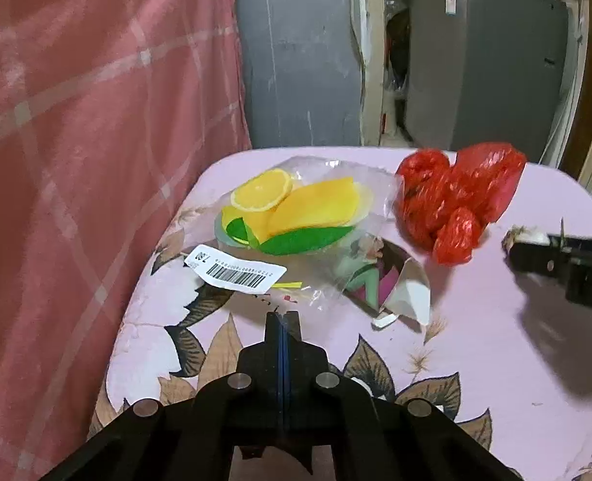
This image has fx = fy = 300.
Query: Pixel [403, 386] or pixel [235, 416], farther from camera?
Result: Pixel [403, 386].
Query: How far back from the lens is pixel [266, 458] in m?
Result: 0.092 m.
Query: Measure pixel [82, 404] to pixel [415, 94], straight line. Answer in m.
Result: 1.381 m.
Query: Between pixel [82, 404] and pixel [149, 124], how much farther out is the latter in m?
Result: 0.067 m.
